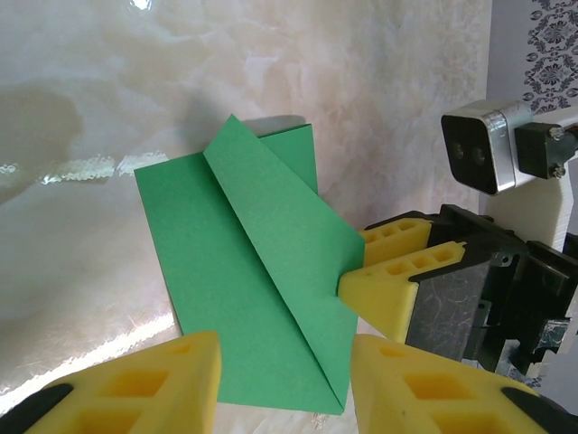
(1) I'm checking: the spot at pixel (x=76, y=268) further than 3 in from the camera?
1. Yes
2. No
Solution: 1
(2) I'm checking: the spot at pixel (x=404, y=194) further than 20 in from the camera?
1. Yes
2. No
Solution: 2
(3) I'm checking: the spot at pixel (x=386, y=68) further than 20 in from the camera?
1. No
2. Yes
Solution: 1
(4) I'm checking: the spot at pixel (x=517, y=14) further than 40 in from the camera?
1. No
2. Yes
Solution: 1
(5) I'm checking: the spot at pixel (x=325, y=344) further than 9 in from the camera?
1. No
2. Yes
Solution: 1
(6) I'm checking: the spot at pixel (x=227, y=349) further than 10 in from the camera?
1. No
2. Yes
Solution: 1
